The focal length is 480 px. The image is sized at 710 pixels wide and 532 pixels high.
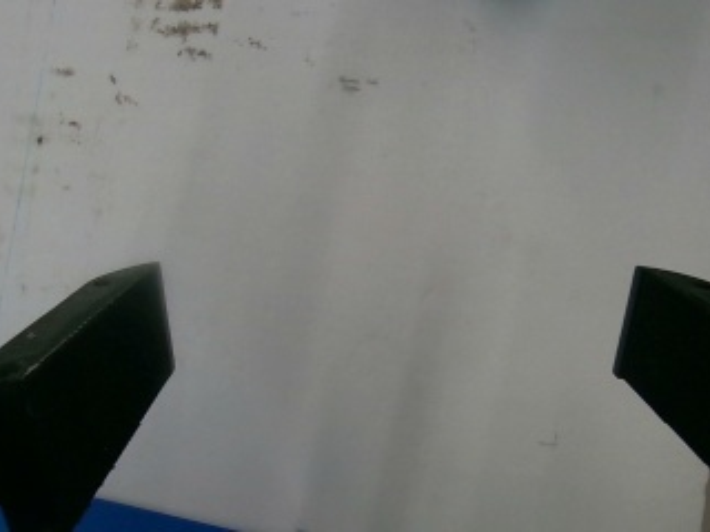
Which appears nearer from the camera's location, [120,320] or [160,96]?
[120,320]

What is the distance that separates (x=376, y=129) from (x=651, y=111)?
11.0 centimetres

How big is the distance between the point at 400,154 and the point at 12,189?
16.9 cm

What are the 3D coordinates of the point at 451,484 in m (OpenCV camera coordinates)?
(0.038, 0.087, 0.191)

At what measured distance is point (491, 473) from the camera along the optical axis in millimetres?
191

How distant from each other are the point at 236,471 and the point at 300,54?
0.175m

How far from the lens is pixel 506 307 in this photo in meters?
0.193

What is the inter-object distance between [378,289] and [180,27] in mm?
141

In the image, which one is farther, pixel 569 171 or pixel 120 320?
pixel 569 171

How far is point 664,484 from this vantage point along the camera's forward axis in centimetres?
18.8

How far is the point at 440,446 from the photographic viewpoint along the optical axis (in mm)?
192

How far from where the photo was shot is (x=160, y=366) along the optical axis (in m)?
0.093

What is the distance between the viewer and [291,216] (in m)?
0.199

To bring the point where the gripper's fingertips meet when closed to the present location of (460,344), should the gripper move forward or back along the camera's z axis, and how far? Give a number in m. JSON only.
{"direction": "forward", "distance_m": 0.080}

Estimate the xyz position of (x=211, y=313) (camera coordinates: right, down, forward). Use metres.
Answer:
(-0.059, 0.020, 0.198)

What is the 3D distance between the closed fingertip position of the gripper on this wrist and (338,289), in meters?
0.084

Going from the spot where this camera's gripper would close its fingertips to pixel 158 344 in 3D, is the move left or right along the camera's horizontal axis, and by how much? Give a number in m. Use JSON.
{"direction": "left", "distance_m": 0.045}

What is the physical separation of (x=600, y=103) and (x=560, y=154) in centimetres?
2.6

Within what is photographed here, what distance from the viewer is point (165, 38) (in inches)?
8.07

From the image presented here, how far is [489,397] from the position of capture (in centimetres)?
19.2

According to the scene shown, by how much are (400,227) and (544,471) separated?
11.2cm

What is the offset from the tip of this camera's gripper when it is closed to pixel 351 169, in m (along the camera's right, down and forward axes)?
(-0.009, -0.047, 0.085)

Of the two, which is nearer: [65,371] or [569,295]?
[65,371]

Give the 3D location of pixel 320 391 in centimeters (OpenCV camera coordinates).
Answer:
(-1.4, 5.1, 19.5)

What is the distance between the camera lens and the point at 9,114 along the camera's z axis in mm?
207
